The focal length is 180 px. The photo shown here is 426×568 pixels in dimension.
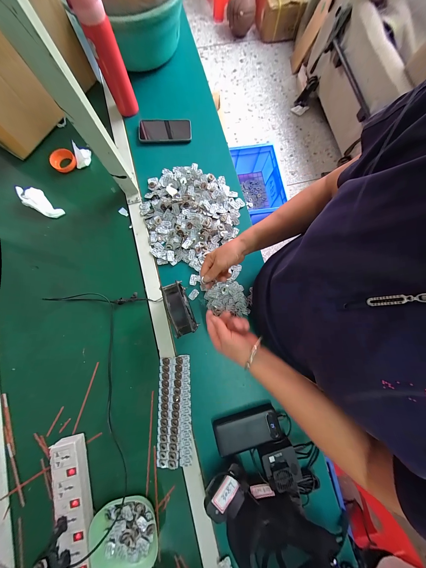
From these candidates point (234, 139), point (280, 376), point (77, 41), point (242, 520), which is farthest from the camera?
point (234, 139)

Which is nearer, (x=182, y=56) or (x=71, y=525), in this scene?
(x=71, y=525)

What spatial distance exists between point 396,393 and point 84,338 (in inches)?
23.33

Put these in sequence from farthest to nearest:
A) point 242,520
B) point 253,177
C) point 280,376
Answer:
point 253,177 → point 242,520 → point 280,376

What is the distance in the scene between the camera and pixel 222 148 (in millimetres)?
760

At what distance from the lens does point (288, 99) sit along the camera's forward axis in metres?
1.425

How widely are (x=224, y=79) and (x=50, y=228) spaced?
188.6cm

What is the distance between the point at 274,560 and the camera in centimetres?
36.9

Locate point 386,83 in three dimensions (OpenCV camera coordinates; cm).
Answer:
(94.4, -109.2, 98.4)

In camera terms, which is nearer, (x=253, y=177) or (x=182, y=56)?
(x=182, y=56)

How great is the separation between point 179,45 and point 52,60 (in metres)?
0.519

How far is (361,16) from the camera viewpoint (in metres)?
0.912

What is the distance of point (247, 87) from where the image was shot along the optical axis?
145.5 cm

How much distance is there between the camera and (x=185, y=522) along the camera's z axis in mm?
425

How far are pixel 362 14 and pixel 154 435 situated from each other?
2.005 m

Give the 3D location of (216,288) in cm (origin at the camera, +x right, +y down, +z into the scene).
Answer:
(0.8, 1.1, 49.2)

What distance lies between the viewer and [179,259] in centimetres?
50.6

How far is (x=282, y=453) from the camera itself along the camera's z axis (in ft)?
1.339

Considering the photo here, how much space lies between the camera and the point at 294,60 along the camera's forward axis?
53.50 inches

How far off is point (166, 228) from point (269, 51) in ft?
6.705

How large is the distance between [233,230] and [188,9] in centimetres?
220.9

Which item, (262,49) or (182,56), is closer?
(182,56)

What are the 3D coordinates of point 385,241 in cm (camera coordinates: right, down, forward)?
(16.2, -4.0, 17.0)
